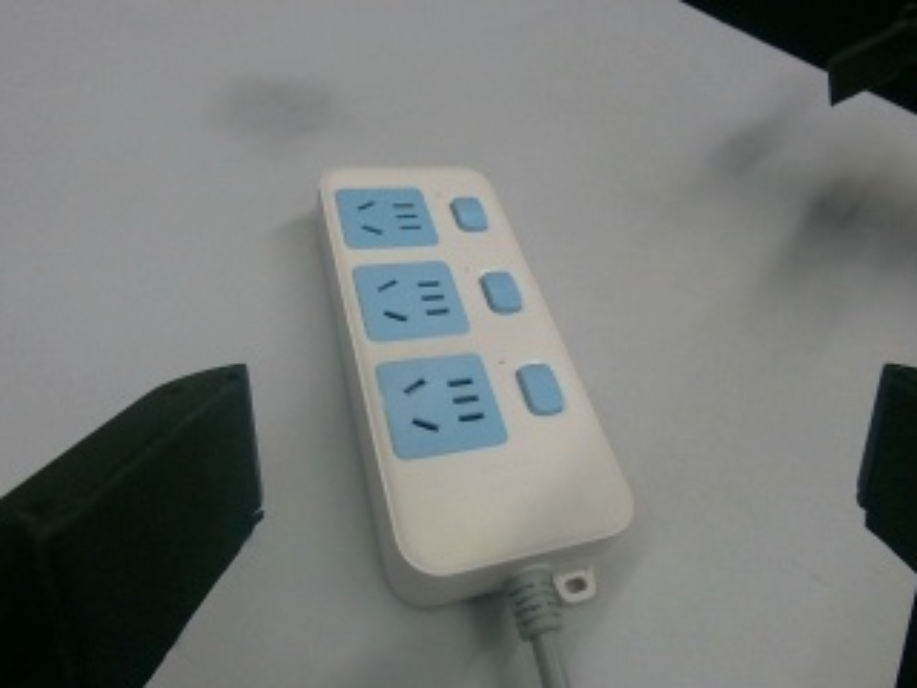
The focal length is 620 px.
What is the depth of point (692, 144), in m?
0.38
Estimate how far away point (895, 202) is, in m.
0.39
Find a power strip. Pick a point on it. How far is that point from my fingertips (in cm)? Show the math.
Where the fingertips would meet: at (554, 385), depth ≈ 11.4 cm
Power strip: at (500, 485), depth ≈ 17.4 cm
Forward = object depth - fingertip depth = 17.4 - 11.4 = 6.0 cm
Right of the fingertips ≈ -1.0 cm
Down from the fingertips ≈ 3.2 cm
Total distance = √(forward² + right² + down²) = √(6.0² + (-1.0)² + 3.2²) = 6.9 cm
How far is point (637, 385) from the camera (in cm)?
24.9
